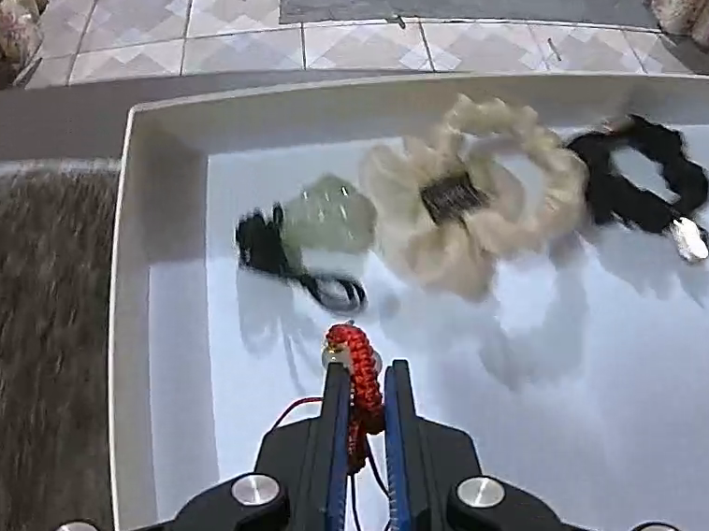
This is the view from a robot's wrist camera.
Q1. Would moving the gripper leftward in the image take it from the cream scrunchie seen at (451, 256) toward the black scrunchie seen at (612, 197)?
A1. no

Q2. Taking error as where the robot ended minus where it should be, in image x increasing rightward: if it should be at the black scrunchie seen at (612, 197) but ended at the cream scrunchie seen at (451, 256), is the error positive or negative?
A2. negative

